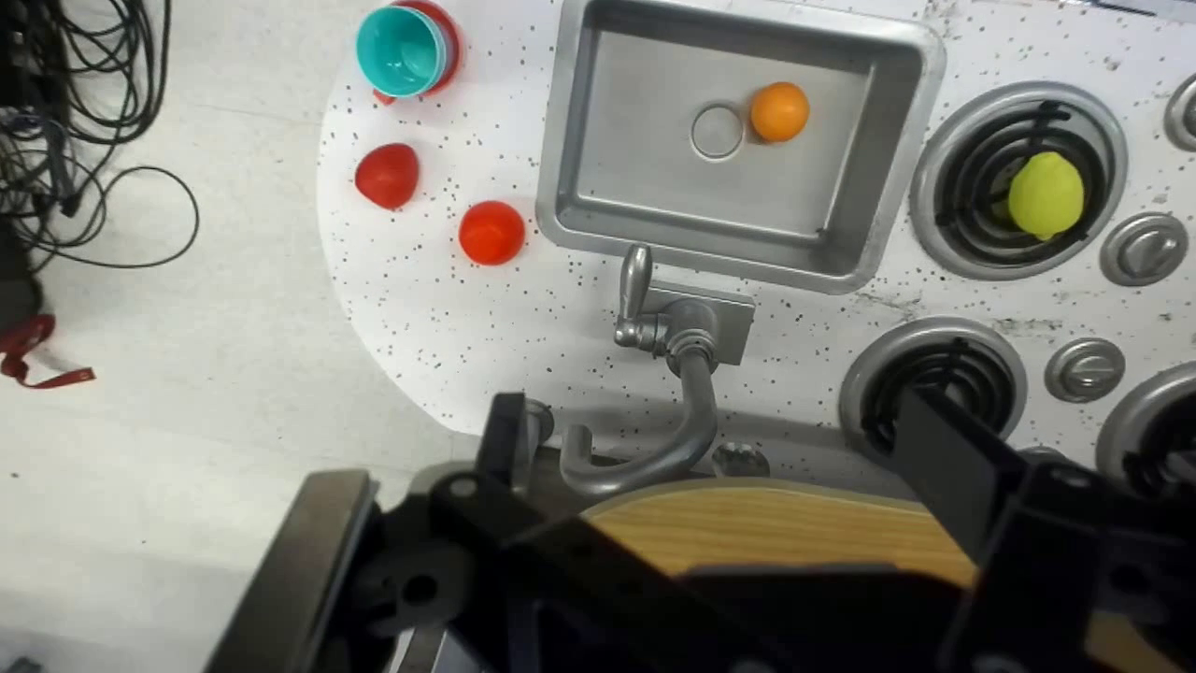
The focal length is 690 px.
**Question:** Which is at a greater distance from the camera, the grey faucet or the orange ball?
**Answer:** the orange ball

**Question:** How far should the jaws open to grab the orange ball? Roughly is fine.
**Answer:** 4 centimetres

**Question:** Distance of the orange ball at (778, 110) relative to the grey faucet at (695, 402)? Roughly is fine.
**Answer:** 23 centimetres

